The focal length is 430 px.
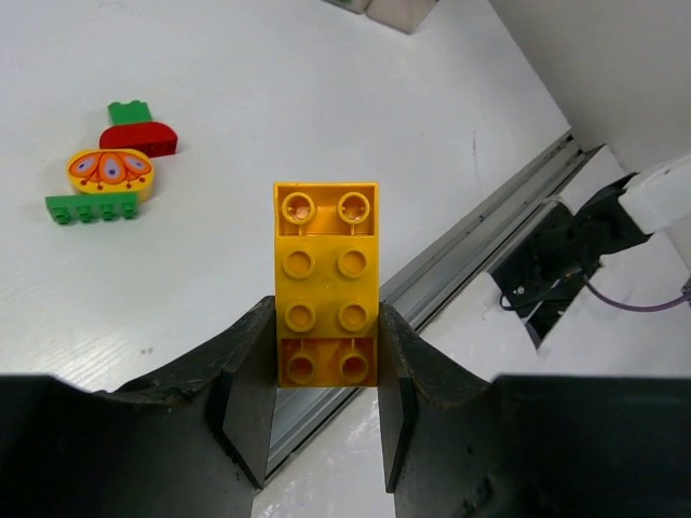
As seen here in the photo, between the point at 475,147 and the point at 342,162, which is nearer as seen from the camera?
the point at 342,162

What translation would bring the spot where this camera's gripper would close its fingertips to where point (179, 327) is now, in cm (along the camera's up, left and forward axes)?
(-3.9, 13.6, 21.3)

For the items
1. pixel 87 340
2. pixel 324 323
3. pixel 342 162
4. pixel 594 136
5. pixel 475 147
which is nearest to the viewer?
pixel 324 323

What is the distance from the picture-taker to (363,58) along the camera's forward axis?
53.3cm

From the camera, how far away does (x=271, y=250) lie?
1.365ft

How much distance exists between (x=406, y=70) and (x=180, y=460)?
58.6cm

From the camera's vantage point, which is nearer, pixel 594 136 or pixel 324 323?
pixel 324 323

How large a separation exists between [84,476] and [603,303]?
2.325 feet

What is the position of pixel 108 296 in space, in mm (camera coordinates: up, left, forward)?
(-27, 194, 344)

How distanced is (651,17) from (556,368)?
0.507m

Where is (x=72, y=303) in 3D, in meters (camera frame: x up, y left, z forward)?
(-0.032, 0.215, 0.331)

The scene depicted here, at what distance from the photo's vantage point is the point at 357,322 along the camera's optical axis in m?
0.135

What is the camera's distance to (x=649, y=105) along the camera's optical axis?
64.5 centimetres

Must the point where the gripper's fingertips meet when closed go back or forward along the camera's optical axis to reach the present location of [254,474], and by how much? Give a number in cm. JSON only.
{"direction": "back", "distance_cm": 4.2}

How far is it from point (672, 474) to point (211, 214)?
1.321 feet

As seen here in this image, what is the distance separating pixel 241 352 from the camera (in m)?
0.096

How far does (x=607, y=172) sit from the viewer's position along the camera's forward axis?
2.308ft

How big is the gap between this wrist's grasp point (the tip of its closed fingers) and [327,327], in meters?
0.016

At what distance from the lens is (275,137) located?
44.9 centimetres

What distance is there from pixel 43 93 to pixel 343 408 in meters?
0.388

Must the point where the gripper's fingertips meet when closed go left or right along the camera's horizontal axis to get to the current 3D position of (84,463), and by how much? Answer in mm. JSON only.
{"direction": "left", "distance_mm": 21}

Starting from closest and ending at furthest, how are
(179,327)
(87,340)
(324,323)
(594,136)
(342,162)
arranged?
(324,323) → (87,340) → (179,327) → (342,162) → (594,136)

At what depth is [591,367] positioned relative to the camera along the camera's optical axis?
0.579 m

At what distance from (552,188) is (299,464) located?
0.554 meters

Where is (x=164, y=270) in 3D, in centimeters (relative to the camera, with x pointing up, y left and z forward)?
(-0.6, 15.8, 36.8)

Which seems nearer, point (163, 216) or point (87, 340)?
point (87, 340)

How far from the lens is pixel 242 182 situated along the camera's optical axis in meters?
0.420
